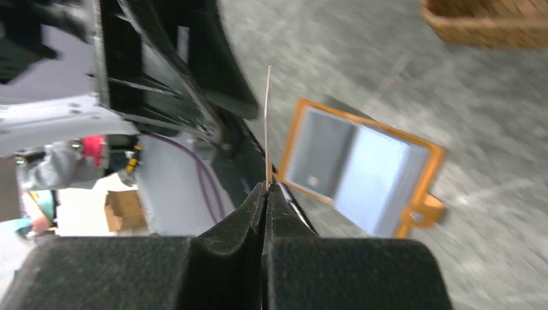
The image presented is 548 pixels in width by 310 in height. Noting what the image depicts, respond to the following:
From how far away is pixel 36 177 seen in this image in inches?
44.72

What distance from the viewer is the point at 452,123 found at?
0.751ft

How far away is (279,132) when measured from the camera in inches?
15.38

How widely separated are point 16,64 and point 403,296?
0.323 m

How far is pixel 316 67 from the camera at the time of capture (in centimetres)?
33.5

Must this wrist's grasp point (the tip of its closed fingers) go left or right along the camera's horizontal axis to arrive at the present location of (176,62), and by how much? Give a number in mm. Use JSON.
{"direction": "left", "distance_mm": 56}

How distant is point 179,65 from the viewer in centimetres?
16.8

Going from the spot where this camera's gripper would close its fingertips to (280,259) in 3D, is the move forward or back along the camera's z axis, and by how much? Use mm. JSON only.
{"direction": "back", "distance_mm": 118}

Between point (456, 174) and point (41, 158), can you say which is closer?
point (456, 174)

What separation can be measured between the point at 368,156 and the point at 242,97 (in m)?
0.132

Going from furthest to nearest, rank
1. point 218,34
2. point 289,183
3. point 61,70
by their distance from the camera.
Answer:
1. point 61,70
2. point 289,183
3. point 218,34

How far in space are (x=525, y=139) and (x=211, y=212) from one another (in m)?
0.483

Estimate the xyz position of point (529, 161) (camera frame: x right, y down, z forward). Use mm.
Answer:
(175, 5, 194)

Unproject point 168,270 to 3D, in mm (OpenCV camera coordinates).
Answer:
(-12, 13, 31)

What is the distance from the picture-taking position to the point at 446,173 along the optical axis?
0.766 ft

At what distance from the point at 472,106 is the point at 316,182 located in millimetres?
162

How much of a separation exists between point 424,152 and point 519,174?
0.211ft

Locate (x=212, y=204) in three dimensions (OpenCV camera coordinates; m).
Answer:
(-0.128, 0.098, 0.541)

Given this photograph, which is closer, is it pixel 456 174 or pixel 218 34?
pixel 218 34

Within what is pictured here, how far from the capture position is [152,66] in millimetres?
173

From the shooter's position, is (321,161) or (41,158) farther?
(41,158)

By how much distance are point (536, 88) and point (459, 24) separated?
76 mm

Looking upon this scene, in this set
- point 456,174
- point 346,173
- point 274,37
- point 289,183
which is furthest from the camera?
point 274,37

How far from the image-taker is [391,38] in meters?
0.264

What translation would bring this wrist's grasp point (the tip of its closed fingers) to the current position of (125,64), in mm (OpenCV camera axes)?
(-92, -75, 28)

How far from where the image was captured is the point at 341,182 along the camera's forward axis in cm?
29.3

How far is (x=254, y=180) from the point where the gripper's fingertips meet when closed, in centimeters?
28.8
